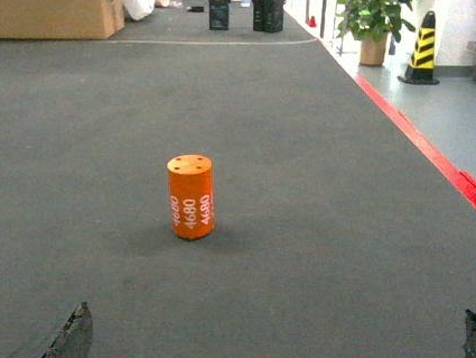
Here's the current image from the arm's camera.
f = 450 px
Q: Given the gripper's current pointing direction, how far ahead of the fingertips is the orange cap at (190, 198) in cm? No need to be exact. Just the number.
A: 30
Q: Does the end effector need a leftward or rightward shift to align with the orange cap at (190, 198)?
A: left
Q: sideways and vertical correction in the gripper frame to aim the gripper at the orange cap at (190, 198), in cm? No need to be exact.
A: left: 5, then down: 15
